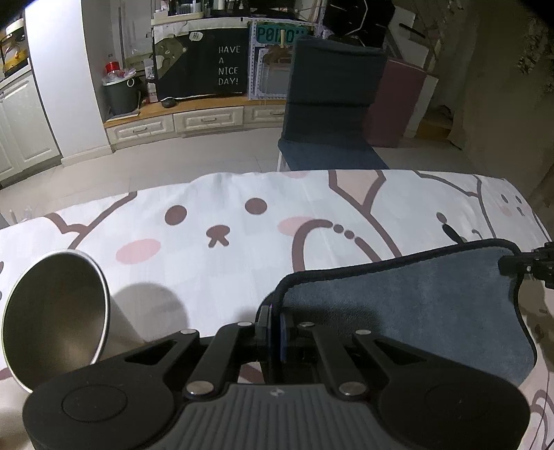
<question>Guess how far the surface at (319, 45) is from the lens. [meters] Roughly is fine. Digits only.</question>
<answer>0.6</answer>
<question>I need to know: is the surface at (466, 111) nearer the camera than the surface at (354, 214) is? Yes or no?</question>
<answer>no</answer>
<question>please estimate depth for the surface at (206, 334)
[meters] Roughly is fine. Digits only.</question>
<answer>0.2</answer>
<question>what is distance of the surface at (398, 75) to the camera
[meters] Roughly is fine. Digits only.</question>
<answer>1.3</answer>
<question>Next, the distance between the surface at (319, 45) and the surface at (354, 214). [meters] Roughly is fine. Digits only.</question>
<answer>0.7</answer>
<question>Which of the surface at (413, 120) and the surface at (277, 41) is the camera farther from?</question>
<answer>surface at (413, 120)</answer>
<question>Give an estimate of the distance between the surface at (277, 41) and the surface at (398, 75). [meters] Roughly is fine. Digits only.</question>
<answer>0.8</answer>
